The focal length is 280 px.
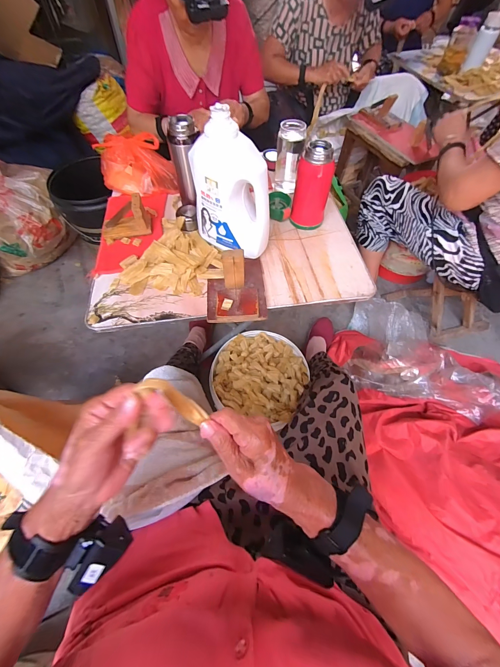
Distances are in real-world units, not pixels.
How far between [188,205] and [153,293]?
246 millimetres

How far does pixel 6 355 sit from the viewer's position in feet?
3.517

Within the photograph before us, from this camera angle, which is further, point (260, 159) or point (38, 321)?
point (38, 321)

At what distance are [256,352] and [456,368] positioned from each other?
0.654 meters

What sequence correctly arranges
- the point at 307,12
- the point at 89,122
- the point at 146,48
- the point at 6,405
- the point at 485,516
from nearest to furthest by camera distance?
the point at 6,405, the point at 485,516, the point at 146,48, the point at 307,12, the point at 89,122

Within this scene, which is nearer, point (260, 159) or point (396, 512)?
point (260, 159)

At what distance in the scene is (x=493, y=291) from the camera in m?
0.798

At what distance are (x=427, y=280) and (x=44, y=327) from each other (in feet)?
5.513

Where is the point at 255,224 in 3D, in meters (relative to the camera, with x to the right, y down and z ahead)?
(0.010, -0.228, 0.567)

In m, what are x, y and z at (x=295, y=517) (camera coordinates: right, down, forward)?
(0.043, 0.174, 0.286)

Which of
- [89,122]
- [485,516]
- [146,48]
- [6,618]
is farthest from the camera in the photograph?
[89,122]

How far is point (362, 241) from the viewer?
3.433 ft

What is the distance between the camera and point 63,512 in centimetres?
25.8

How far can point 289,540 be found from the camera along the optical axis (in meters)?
0.301

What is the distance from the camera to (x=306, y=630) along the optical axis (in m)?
0.283

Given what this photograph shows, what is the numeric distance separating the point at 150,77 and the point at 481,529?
150.8 centimetres

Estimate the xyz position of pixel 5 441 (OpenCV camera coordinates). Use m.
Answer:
(-0.357, 0.154, 0.417)

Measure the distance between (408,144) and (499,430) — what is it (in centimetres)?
99.1

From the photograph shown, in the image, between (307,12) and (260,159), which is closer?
(260,159)

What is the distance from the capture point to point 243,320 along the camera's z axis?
21.36 inches

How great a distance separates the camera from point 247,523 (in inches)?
17.45

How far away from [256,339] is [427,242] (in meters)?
0.604

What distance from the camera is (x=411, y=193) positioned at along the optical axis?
0.874m
